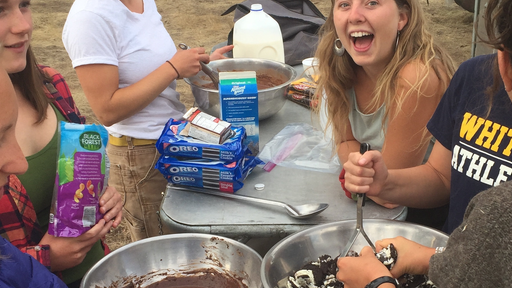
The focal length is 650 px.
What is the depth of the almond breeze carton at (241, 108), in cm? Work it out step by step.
Opposite edges: (252, 70), (254, 155)
True size ≈ 33.5 cm
Size in pixels = √((254 − 252)² + (155 − 70)²) = 85 px
Depth = focal length × true size ÷ size in pixels = 650 × 33.5 ÷ 85 = 256.2 cm
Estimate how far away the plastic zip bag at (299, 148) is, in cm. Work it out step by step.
Opposite edges: (257, 154), (338, 158)
True size ≈ 34.3 cm
Size in pixels = √((338 − 257)² + (158 − 154)²) = 81 px
Depth = focal length × true size ÷ size in pixels = 650 × 34.3 ÷ 81 = 275.2 cm
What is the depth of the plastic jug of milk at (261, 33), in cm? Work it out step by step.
Opposite edges: (258, 3), (258, 58)
True size ≈ 27.9 cm
Size in pixels = 58 − 3 = 55 px
Depth = focal length × true size ÷ size in pixels = 650 × 27.9 ÷ 55 = 329.7 cm
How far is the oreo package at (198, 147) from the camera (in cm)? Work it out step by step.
Opposite edges: (159, 137), (245, 147)
True size ≈ 31.8 cm
Size in pixels = √((245 − 159)² + (147 − 137)²) = 87 px
Depth = focal length × true size ÷ size in pixels = 650 × 31.8 ÷ 87 = 237.6 cm
